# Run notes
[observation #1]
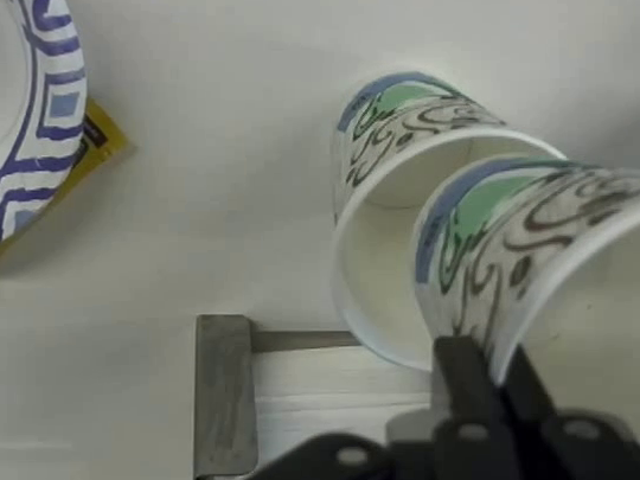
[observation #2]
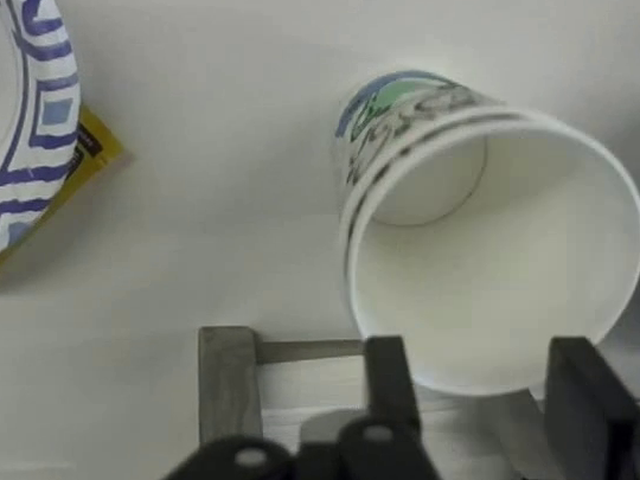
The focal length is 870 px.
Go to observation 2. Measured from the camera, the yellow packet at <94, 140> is 34.3 cm away.
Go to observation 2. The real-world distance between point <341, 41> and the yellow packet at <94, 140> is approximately 10.4 cm.
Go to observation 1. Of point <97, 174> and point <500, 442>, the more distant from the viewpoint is point <97, 174>.
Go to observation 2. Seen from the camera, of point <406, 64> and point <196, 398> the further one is point <196, 398>.
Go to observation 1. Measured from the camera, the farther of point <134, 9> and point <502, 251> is point <134, 9>.
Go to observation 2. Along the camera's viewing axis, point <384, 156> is 25.4 cm out.
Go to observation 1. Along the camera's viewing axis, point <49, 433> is 43.2 cm out.
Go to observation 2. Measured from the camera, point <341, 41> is 34.4 cm away.
